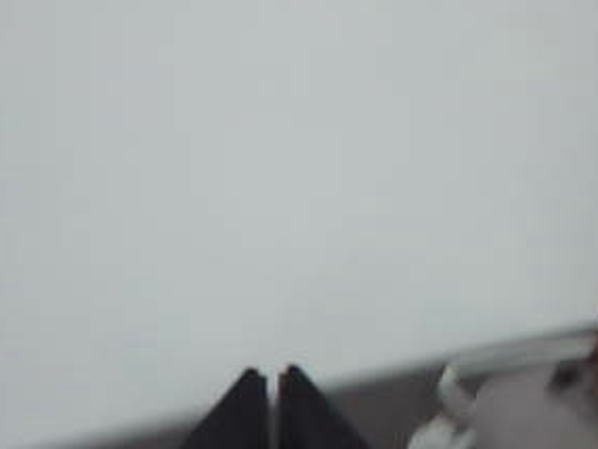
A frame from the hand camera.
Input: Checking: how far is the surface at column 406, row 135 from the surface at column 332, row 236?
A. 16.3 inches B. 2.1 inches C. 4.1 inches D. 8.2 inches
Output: C
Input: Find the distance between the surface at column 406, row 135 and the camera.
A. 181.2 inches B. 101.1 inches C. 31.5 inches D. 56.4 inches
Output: C
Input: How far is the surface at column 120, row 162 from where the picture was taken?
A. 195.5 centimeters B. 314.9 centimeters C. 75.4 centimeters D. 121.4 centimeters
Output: C
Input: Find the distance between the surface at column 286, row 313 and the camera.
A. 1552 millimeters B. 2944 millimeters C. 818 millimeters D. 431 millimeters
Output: C
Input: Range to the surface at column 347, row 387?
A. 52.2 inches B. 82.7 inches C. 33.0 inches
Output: C
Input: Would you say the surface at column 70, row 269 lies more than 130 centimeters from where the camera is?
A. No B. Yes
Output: A
